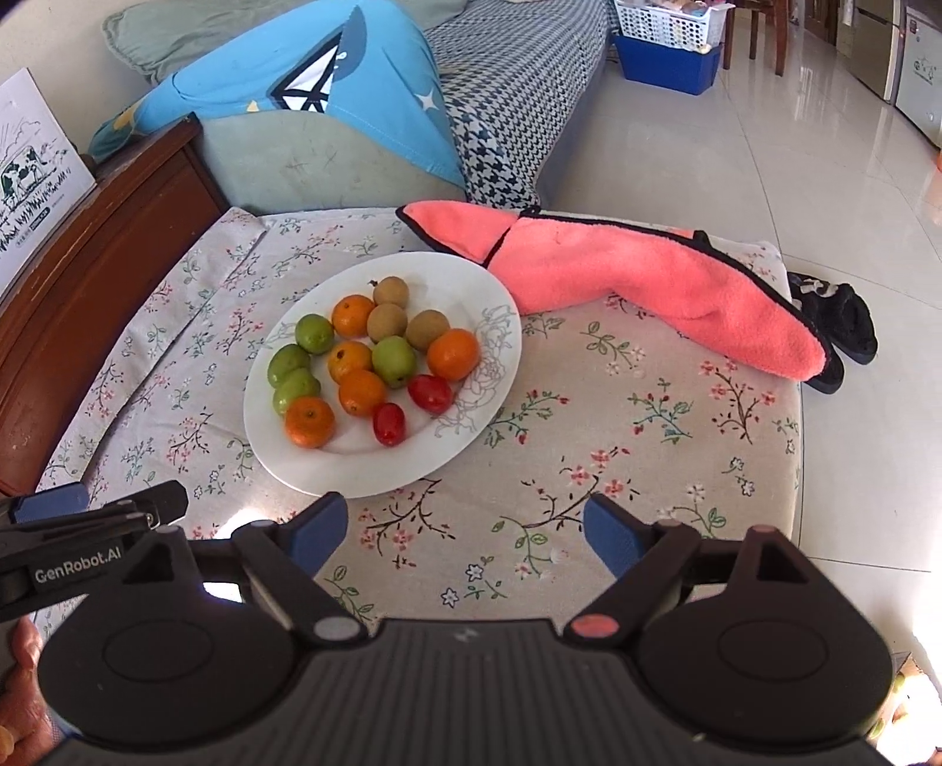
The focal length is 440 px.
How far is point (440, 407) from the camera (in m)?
0.25
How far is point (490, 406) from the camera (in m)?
0.25
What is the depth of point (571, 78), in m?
0.80
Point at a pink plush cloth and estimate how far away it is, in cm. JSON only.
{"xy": [648, 277], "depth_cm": 25.0}
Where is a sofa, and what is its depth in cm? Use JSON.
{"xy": [330, 159], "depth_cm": 39.8}
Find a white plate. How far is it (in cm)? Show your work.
Location: (265, 436)
Edges: (256, 457), (507, 290)
Apparent span = sqrt((507 - 256)^2 + (457 - 290)^2) = 301 px
True span ≈ 20.4 cm
Distance from the camera = focal length * true span / apparent span = 440 * 20.4 / 301 = 29.8 cm
